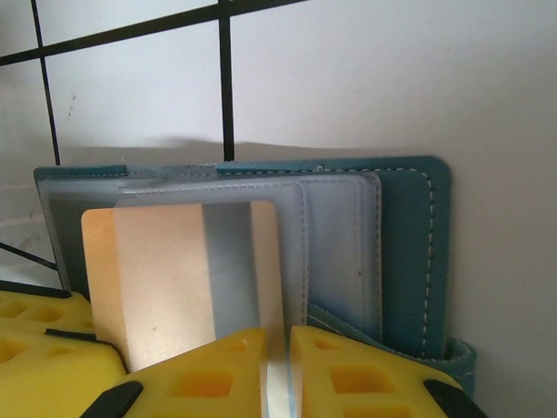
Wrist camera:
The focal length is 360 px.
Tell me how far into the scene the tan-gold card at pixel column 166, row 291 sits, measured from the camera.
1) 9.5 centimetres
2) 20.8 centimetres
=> 1) 9.5 centimetres
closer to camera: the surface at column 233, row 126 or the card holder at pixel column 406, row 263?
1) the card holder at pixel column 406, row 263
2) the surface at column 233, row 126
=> 1) the card holder at pixel column 406, row 263
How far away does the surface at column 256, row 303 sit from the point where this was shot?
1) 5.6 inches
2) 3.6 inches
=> 2) 3.6 inches
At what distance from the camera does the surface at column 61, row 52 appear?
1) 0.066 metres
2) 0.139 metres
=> 2) 0.139 metres
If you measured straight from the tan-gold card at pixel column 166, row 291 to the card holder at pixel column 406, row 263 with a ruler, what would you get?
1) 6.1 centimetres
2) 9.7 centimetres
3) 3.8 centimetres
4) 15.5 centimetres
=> 1) 6.1 centimetres
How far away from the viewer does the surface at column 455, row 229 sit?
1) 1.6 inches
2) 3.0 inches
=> 2) 3.0 inches
